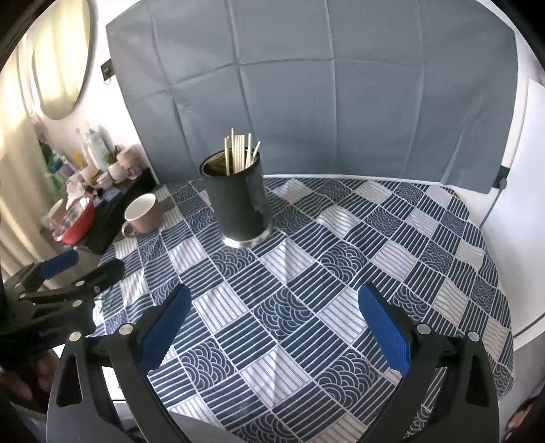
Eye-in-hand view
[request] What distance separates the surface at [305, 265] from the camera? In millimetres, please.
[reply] 371
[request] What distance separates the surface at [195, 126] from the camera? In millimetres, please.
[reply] 489
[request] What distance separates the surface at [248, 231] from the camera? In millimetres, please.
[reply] 398
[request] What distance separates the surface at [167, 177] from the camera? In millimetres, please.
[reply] 639
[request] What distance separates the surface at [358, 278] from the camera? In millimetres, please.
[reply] 334
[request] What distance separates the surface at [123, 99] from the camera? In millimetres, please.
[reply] 429
